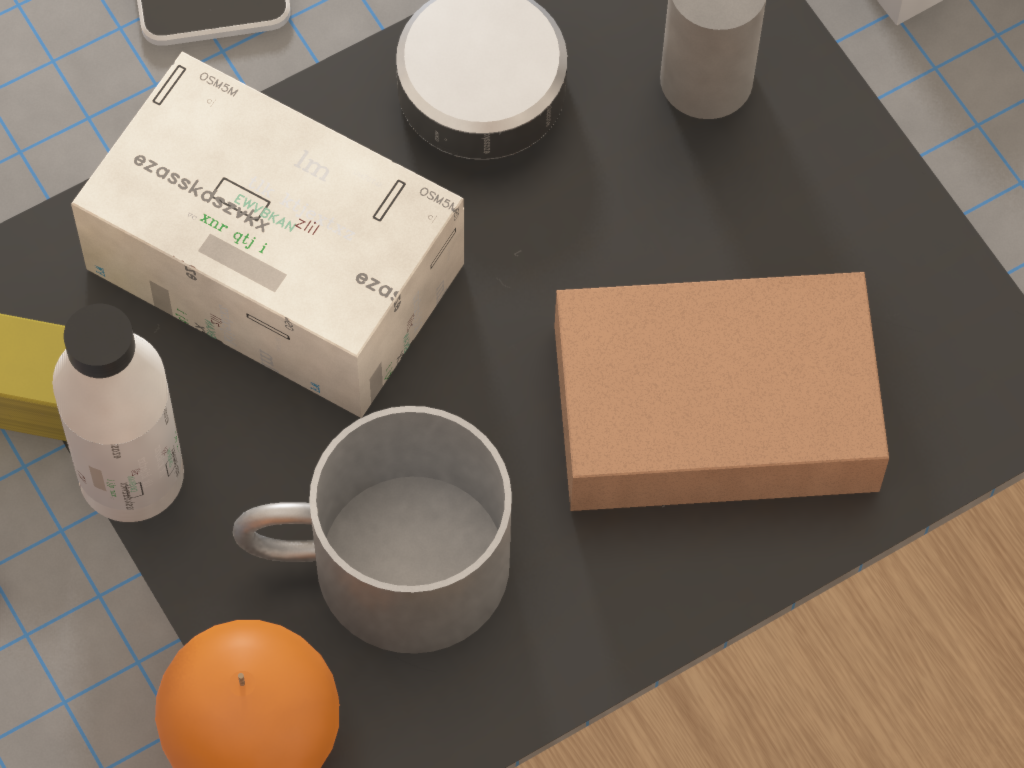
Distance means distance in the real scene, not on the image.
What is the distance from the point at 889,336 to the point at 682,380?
0.120 meters

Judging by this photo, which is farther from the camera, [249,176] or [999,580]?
[999,580]

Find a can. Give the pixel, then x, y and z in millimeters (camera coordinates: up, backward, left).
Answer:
(481,75), at (152, -1601, 15)

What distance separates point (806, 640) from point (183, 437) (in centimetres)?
96.4

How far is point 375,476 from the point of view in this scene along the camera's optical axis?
5.030ft

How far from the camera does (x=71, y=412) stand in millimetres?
1440

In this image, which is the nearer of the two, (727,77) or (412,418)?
(412,418)

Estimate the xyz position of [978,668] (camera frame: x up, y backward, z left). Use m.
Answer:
(-0.212, -2.418, -0.348)

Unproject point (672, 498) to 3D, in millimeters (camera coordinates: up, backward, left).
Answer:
(-54, -1536, -76)

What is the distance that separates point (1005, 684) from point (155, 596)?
1048 millimetres

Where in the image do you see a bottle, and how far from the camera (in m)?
[117, 416], 1.435 m

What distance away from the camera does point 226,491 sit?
154.4cm

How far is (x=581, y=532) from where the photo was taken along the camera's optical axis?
5.044 ft

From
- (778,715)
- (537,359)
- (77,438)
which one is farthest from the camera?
(778,715)

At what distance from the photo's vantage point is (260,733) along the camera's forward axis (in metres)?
1.419

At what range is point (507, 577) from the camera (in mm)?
1522

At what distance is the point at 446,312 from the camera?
62.41 inches

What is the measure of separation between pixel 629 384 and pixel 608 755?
2.966 feet

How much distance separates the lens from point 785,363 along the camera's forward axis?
153.0cm
